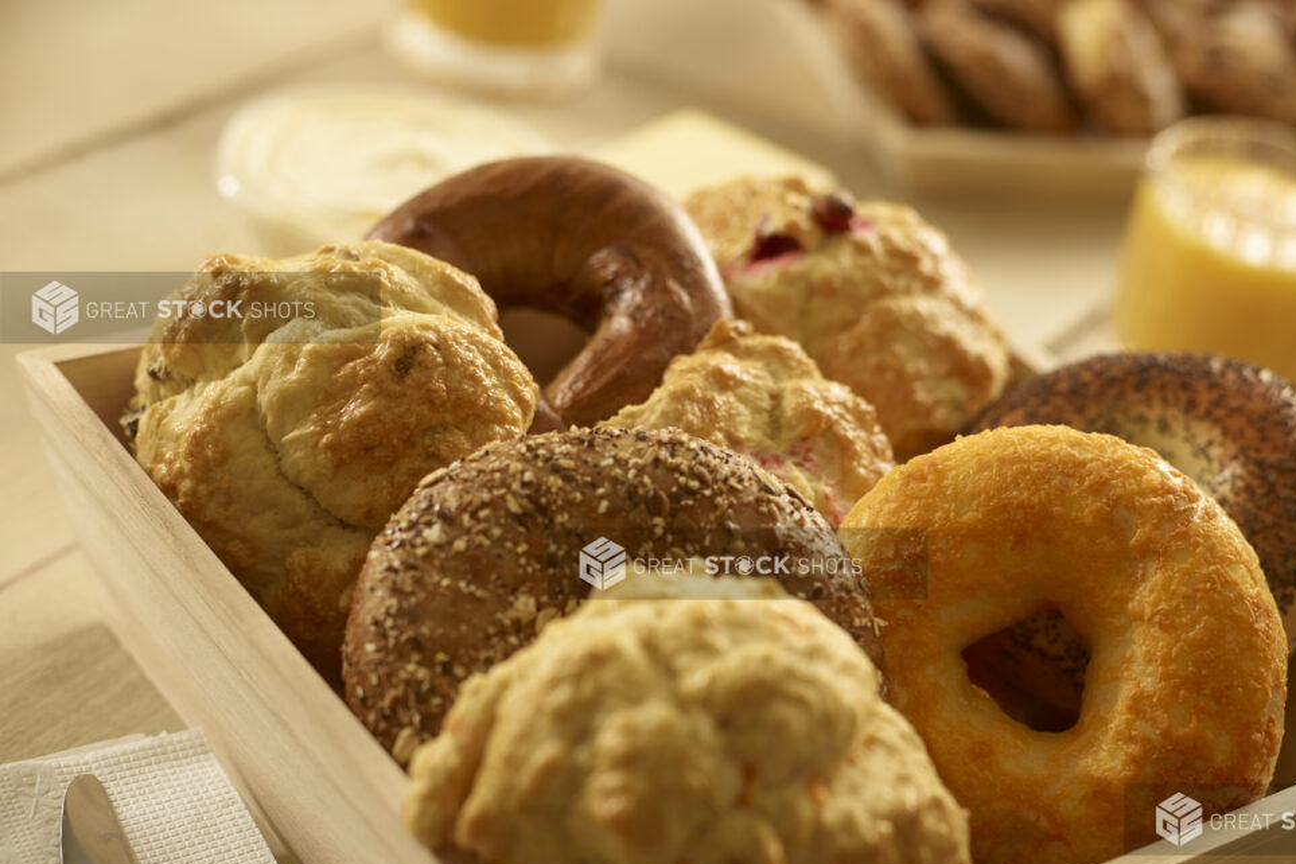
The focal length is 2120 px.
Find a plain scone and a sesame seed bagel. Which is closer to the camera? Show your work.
Plain scone: at (697, 796), depth ≈ 34.3 cm
Sesame seed bagel: at (537, 559), depth ≈ 39.0 cm
Compare the depths: 34.3 < 39.0
Closer to the camera: plain scone
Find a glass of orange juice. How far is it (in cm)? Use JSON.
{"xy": [1246, 244], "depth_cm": 64.6}
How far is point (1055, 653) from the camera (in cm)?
45.2
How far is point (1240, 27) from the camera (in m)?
0.787
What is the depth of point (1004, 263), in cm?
71.5
